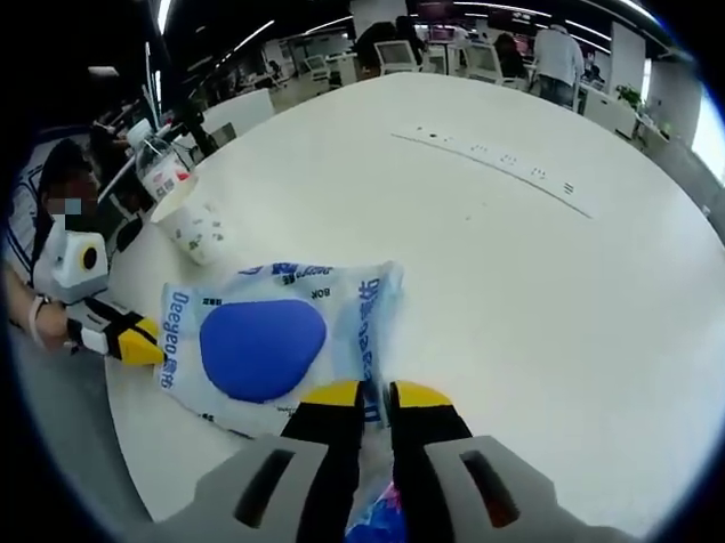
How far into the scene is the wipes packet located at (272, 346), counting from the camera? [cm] About 14.6 cm.
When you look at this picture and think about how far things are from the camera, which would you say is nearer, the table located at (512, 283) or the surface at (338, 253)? The table located at (512, 283) is the nearer one.
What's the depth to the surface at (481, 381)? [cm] It's about 12.0 cm away.
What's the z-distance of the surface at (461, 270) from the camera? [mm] The camera is 166 mm from the surface at (461, 270).
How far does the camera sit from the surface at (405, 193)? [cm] The surface at (405, 193) sits about 22.7 cm away.
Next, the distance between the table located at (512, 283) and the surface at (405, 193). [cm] Around 13.2 cm.
